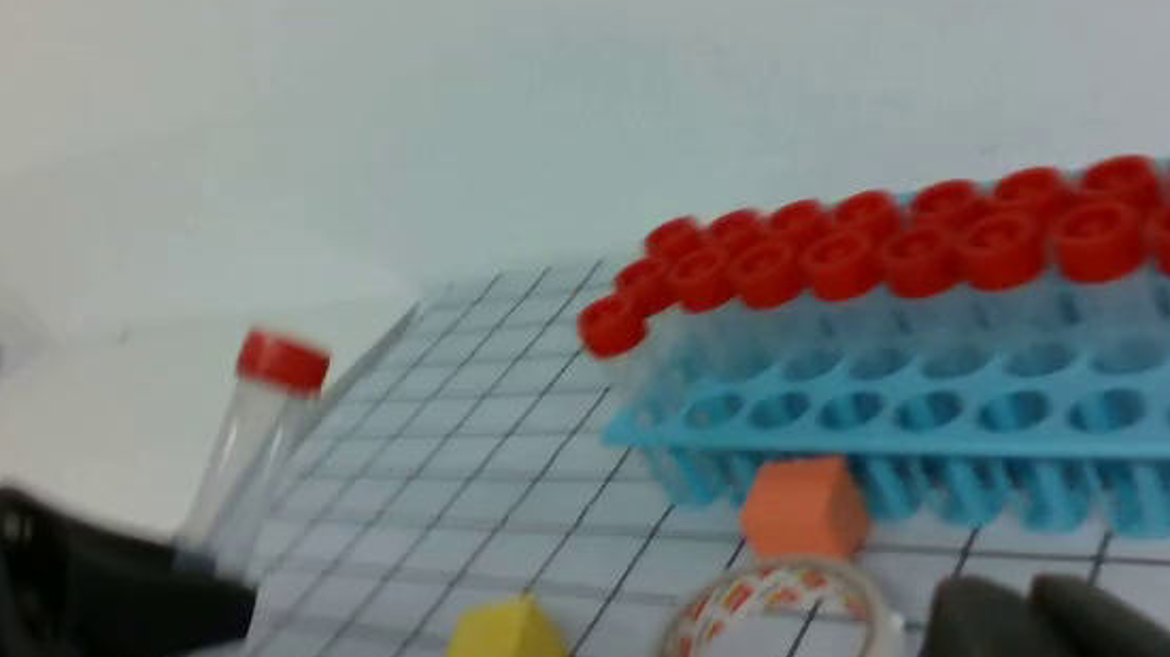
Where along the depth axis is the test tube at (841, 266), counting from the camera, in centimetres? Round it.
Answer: 45 centimetres
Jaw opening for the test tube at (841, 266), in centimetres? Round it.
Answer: 2 centimetres
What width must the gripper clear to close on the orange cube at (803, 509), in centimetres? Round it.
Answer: 4 centimetres
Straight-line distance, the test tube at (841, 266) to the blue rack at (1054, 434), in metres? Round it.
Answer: 0.09 metres
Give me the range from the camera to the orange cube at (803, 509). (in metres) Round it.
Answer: 0.44 metres
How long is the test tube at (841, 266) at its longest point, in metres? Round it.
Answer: 0.04 metres
